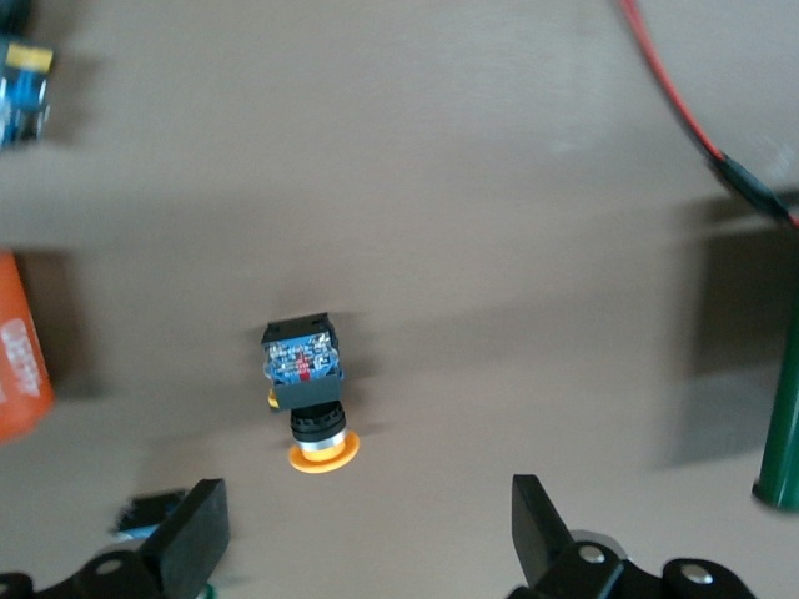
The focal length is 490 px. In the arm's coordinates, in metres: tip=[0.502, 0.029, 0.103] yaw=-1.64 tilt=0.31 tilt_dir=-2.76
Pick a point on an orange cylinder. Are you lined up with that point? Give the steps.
Orange cylinder: at (26, 389)
Where the gripper would land: (356, 345)
Gap right in the picture ~ -0.153 m
Gap up in the picture ~ 0.005 m (as if seen from straight overhead; perspective puts the point's pixel below the landing spot)
Picture right, in the arm's axes = (cos(yaw), sin(yaw)) = (cos(-1.64), sin(-1.64)) = (-0.069, -0.998)
Picture up, in the arm's axes = (-sin(yaw), cos(yaw)) = (0.998, -0.069)
Move = gap right * picture right + gap up * picture up = -0.153 * (-0.069, -0.998) + 0.005 * (0.998, -0.069) = (0.016, 0.152) m
Goal = tip + move = (0.502, 0.029) + (0.016, 0.152) = (0.518, 0.181) m
Length of the move = sqrt(0.016**2 + 0.152**2) = 0.153 m
Lined up (within 0.02 m)? 0.153 >= 0.02, so no
